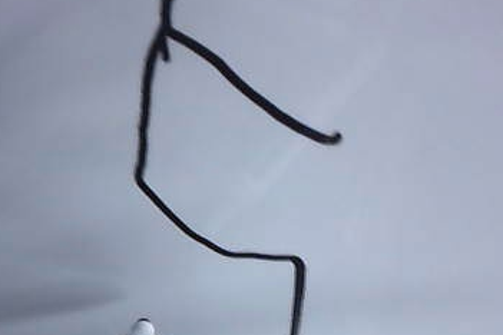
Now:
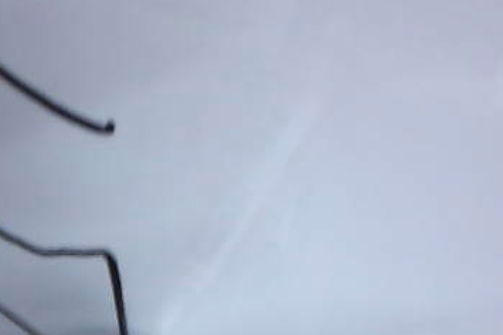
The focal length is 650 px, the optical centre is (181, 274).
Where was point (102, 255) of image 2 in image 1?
[290, 260]
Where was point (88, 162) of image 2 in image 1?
[297, 172]
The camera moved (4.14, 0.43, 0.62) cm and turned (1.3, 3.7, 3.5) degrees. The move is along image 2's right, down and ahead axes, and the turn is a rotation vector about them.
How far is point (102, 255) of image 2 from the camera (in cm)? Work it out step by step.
Match in image 1: (290, 260)
Lens distortion: small
Corrected for the turn = (290, 260) rotated by (-1.3, -3.7, -3.5) degrees = (247, 270)
Parallax in x = 247 - 102 = 145 px
Pixels from centre = 247 - 181 = 66 px
Depth = (focal length * move right - pixels from centre * move ahead) / parallax = (650 * 4.14 - 66 * 0.62) / 145 = (2691 - 40.92) / 145 = 2650.08 / 145 = 18.3 cm
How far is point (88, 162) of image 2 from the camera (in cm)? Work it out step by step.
Match in image 1: (297, 172)
Lens distortion: small
Corrected for the turn = (297, 172) rotated by (-1.3, -3.7, -3.5) degrees = (248, 182)
Parallax in x = 248 - 88 = 160 px
Pixels from centre = 248 - 181 = 67 px
Depth = (focal length * move right - pixels from centre * move ahead) / parallax = (650 * 4.14 - 67 * 0.62) / 160 = (2691 - 41.54) / 160 = 2649.46 / 160 = 16.6 cm
